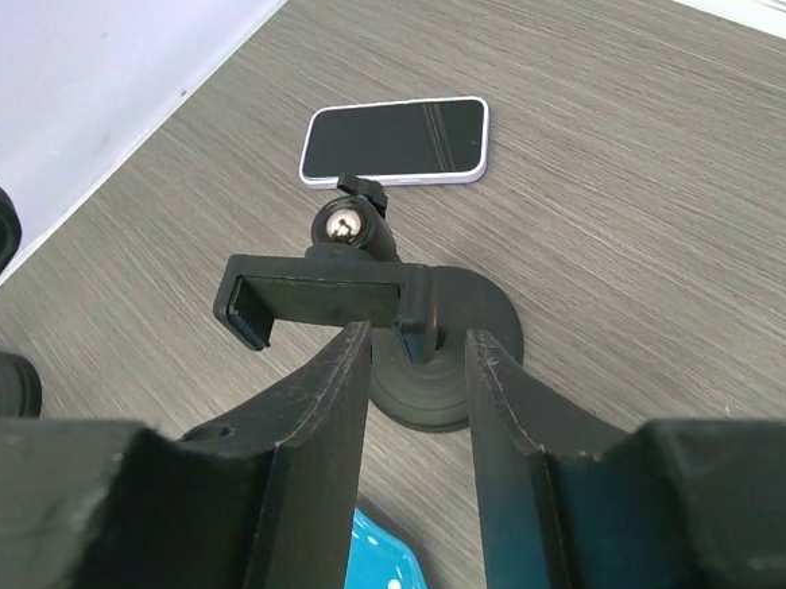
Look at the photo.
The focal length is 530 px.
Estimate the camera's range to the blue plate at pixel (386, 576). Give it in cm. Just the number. 30.1
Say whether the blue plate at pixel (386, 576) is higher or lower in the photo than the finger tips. lower
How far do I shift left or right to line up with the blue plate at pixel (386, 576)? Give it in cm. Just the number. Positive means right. -2.0
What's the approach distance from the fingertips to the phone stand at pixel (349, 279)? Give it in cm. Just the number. 3.0
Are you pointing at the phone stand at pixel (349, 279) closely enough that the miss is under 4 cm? yes
